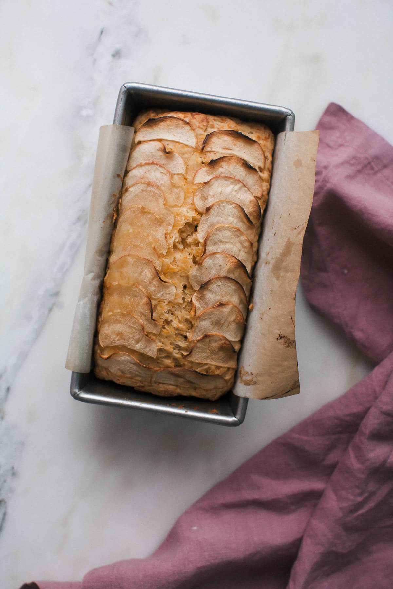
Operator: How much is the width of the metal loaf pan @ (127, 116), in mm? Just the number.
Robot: 129
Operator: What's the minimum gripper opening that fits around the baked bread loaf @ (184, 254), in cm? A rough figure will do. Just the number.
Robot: 10
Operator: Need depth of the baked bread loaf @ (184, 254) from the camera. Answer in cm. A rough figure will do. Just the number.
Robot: 48
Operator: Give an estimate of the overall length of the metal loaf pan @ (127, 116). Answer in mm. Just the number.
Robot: 232
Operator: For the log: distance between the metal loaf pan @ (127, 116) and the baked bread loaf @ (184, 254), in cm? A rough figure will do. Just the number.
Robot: 11
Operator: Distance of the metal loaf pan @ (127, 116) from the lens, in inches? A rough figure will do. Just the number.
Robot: 20
